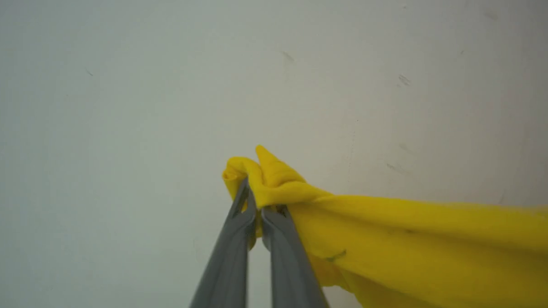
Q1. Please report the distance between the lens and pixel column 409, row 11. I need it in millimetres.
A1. About 218 mm

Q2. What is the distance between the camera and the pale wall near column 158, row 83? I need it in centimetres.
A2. About 22.7 cm

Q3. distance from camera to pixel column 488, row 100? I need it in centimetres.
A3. About 24.0 cm

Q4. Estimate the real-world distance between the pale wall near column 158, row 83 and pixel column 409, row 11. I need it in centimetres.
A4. About 26.3 cm

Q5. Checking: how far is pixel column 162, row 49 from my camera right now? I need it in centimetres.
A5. About 22.3 cm

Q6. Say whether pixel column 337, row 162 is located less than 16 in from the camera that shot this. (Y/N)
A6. Y

